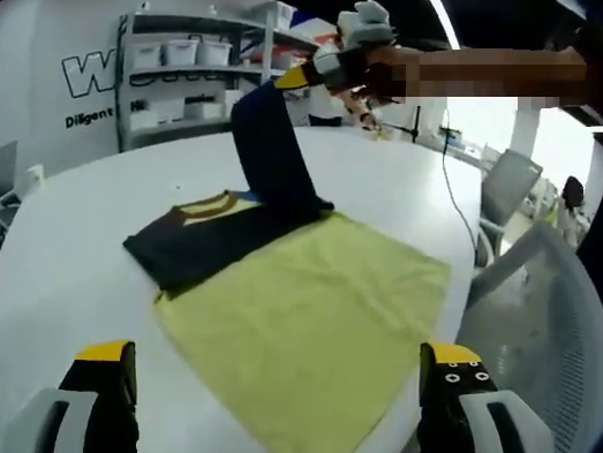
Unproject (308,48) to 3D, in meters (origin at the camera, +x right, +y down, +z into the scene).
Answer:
(0.159, -2.598, 2.906)

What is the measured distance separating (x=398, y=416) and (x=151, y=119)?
2.37m

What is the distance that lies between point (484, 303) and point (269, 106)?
453mm

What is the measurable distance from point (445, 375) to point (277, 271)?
25.3cm

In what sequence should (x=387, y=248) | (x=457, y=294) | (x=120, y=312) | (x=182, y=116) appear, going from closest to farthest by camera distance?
(x=120, y=312) < (x=457, y=294) < (x=387, y=248) < (x=182, y=116)

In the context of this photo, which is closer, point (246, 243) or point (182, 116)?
point (246, 243)

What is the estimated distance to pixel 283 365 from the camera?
7.70 inches

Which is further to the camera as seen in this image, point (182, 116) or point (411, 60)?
point (182, 116)

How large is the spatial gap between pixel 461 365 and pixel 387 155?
1.16 meters

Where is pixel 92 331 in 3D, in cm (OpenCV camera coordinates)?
(-22.2, 11.1, 17.3)

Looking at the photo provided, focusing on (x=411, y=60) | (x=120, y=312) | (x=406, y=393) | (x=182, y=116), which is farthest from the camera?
(x=182, y=116)

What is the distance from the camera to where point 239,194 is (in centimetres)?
48.8

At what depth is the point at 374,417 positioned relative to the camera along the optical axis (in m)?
0.15

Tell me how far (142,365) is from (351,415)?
0.19 m

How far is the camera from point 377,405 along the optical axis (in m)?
0.17

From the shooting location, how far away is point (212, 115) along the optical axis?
88.07 inches

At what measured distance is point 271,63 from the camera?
2738mm

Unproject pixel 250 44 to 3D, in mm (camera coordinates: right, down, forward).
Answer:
(-616, -2457, 2574)

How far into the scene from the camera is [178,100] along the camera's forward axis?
2.01 meters

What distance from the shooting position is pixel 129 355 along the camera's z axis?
3.14 inches

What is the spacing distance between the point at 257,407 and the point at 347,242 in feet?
0.92

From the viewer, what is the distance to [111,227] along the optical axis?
339 millimetres

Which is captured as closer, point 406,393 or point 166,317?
point 406,393
